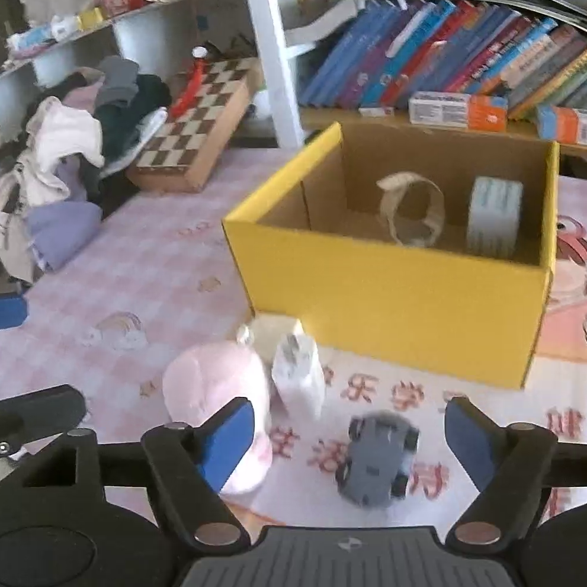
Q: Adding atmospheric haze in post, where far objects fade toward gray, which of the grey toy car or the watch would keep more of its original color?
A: the grey toy car
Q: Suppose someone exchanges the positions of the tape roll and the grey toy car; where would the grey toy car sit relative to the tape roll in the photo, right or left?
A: right
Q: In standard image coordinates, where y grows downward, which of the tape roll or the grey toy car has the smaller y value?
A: the tape roll
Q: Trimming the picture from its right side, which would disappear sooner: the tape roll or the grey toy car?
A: the tape roll
